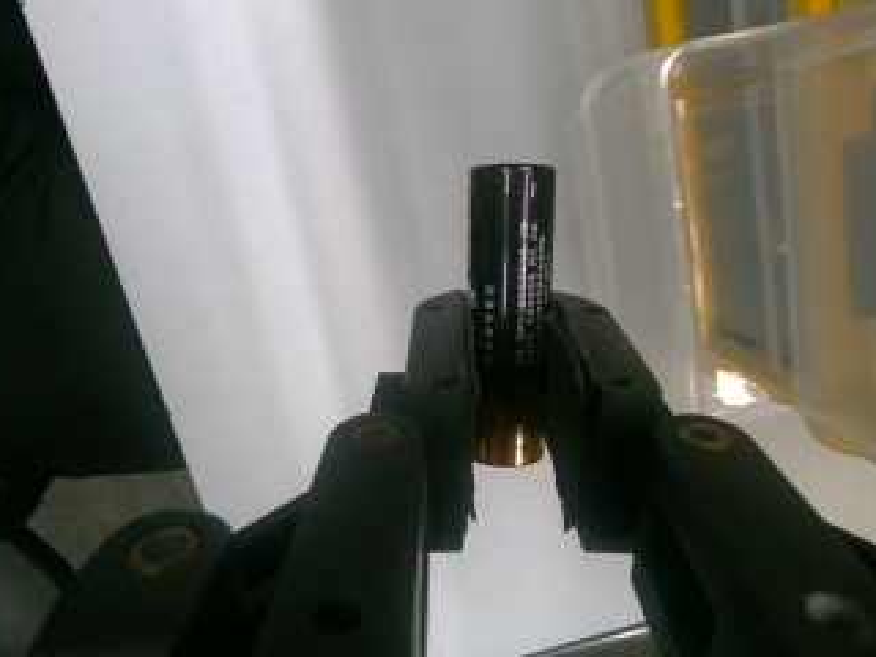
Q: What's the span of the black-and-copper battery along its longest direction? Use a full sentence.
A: Along its longest axis, the black-and-copper battery measures 5 centimetres.
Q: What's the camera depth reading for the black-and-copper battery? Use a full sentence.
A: The black-and-copper battery appears at a camera distance of 10 centimetres.
